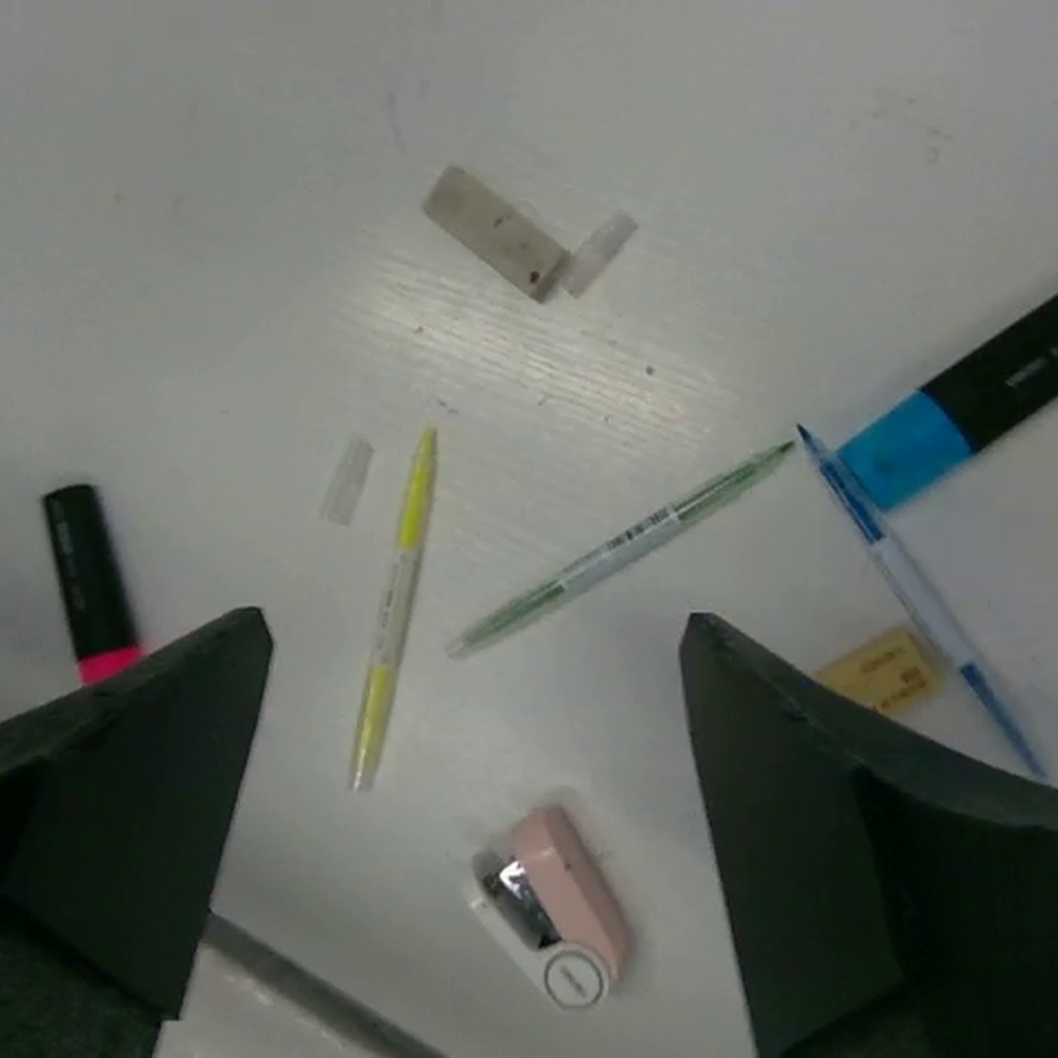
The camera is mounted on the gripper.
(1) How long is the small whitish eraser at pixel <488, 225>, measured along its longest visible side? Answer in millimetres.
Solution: Approximately 56 millimeters.
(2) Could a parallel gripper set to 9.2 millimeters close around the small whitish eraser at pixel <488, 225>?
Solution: No.
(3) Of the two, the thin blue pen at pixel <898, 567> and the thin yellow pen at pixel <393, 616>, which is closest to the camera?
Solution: The thin blue pen.
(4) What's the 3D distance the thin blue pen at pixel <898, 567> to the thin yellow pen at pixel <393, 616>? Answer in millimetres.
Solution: Approximately 182 millimeters.
